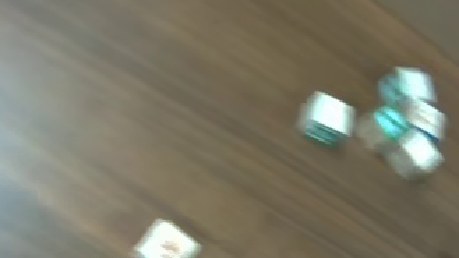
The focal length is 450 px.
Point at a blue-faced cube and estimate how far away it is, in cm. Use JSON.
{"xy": [325, 113], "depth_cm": 39.7}
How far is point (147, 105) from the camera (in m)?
0.38
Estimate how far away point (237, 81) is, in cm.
41.4
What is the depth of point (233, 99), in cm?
40.7
